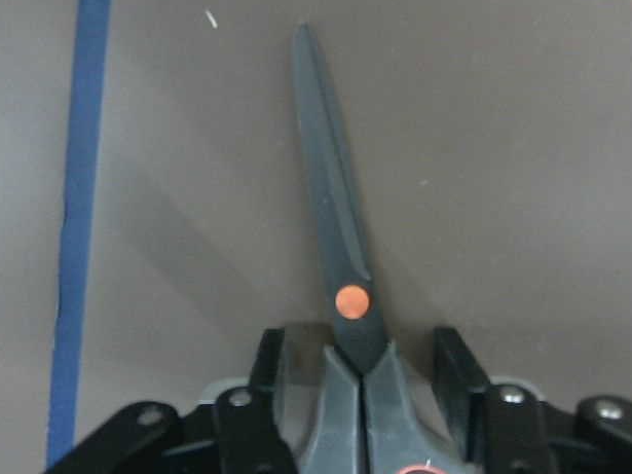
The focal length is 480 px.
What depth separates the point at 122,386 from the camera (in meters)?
0.165

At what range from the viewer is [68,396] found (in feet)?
0.548

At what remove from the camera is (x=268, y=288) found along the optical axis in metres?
0.154

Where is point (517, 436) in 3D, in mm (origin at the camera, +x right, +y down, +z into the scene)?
(38, 38, 90)

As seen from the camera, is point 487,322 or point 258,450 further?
point 487,322

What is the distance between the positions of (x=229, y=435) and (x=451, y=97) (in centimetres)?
10.9

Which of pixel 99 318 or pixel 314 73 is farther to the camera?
pixel 99 318

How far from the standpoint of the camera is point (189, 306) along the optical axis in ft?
0.518

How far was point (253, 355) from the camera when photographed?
158 millimetres

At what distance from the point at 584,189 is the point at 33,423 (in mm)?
201

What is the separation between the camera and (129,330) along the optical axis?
161 millimetres

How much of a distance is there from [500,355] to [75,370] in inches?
5.63

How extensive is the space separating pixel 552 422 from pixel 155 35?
5.95 inches

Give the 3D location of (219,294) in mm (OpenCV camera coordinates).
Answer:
(-32, 19, 156)

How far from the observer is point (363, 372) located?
0.144 meters

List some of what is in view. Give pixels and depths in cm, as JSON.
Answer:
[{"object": "worktop", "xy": [523, 143], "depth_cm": 14.0}, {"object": "scissors", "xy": [338, 267], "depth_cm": 14.4}]

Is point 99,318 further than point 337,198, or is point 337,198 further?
point 99,318

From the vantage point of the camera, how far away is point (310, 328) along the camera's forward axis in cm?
15.5
